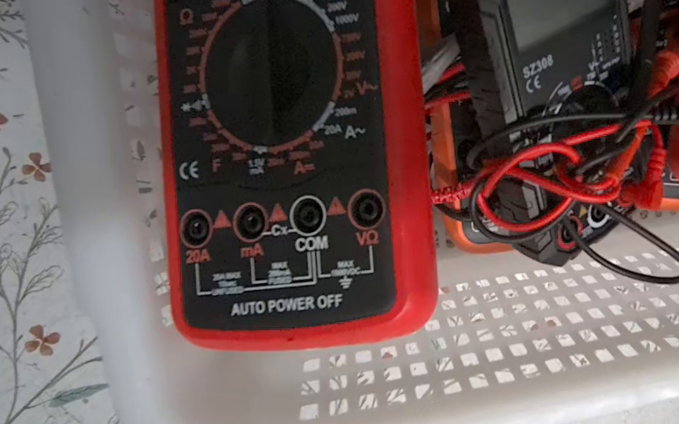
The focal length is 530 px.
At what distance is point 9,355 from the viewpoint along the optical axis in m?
0.29

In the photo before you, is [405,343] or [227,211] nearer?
[227,211]

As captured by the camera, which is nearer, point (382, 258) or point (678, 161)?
point (382, 258)

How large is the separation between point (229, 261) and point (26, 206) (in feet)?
0.48

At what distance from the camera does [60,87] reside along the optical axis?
173 millimetres

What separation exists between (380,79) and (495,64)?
48mm

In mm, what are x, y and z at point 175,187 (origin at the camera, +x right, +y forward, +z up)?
(-50, 189, 7)

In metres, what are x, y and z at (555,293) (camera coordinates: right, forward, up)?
(0.107, 0.245, -0.038)

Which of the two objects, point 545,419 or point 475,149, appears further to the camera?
point 475,149

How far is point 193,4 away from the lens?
18.7cm

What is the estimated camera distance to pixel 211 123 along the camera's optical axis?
18.4 centimetres

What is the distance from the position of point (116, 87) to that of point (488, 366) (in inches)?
6.12

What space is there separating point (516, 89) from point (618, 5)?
0.05 m

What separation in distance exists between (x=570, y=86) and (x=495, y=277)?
117 mm

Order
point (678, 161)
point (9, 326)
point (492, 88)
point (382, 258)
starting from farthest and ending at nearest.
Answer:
point (9, 326), point (678, 161), point (492, 88), point (382, 258)

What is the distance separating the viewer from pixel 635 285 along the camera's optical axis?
24.2cm

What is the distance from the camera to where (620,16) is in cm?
18.7

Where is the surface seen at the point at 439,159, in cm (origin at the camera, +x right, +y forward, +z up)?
(4.3, 22.0, 2.1)

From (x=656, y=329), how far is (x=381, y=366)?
120mm

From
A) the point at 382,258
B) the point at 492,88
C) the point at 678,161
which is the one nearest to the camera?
the point at 382,258

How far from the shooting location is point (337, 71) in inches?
6.61

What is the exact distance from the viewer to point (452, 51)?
0.21 m

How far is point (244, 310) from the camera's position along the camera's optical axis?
0.585 feet
